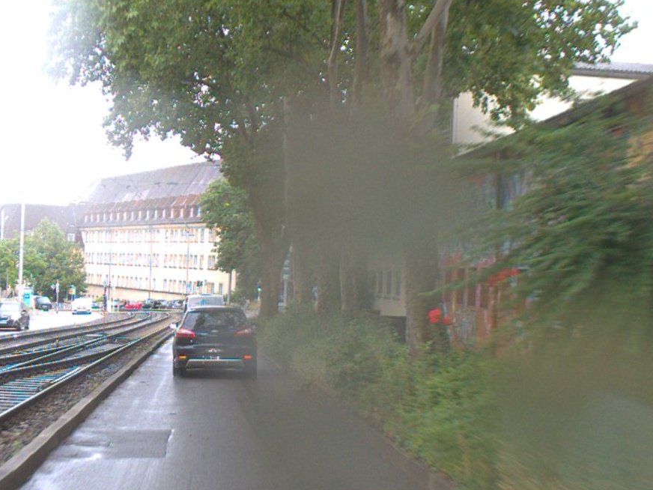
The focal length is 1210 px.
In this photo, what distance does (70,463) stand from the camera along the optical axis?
35.2 ft

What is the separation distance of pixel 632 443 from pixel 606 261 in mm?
2719

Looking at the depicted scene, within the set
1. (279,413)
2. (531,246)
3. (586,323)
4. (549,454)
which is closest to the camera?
(549,454)

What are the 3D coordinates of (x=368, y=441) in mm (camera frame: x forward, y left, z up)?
(13086, -453, -2030)

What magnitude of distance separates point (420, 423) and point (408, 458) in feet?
1.64

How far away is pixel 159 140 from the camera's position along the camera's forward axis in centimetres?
6095

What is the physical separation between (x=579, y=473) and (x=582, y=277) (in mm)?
2017

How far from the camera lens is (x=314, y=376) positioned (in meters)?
21.6

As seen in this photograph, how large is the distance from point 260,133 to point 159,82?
12.9 m

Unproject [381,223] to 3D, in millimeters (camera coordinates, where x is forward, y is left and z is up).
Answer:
(54570, -2440, 885)

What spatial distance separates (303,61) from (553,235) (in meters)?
21.4

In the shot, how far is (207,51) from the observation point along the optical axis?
48417 mm

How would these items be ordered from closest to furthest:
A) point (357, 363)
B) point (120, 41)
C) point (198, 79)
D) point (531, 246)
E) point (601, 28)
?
point (531, 246), point (357, 363), point (601, 28), point (120, 41), point (198, 79)

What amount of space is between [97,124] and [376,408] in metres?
46.7

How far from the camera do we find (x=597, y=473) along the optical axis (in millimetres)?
6475

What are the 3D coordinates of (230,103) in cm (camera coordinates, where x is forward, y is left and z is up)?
(5097, 406, 565)

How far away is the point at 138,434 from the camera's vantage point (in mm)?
13511

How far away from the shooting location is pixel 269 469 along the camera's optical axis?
10.7 meters

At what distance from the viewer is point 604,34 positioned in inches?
1090

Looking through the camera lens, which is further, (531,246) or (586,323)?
(531,246)

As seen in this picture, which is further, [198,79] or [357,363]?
[198,79]

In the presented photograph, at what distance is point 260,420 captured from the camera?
15.5 metres

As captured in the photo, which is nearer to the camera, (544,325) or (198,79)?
(544,325)
